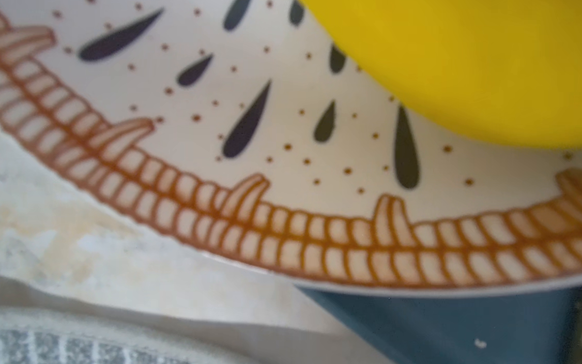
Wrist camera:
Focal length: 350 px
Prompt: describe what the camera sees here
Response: A close, slightly blurry view of a white plate with dark teardrops, small dots and a brown woven-look rim, with a smooth yellow object on it and a blue item partly under its edge.

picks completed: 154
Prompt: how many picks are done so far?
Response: 154 picks are done so far.

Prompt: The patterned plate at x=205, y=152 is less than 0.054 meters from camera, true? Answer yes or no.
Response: No

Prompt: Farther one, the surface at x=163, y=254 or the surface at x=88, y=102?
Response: The surface at x=163, y=254

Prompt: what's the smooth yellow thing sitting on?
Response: It's on a white plate with dark teardrop marks and a brown rim pattern.

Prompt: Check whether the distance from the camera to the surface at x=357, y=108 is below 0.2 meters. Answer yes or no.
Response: Yes

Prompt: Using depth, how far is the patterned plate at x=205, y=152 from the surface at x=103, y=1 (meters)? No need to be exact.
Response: 0.04 meters

